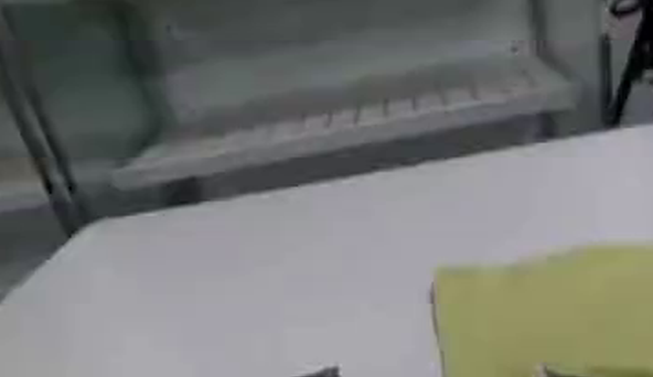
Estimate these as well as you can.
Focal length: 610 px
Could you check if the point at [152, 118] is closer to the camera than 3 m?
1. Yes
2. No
1. Yes
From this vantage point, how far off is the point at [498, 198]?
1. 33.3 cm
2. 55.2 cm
2. 55.2 cm
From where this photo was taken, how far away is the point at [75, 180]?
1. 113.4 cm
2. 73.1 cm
1. 113.4 cm
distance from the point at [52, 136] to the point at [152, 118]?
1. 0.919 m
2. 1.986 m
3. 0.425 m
3. 0.425 m
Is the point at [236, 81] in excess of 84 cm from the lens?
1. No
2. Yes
2. Yes
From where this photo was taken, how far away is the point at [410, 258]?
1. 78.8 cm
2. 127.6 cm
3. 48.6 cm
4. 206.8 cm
3. 48.6 cm
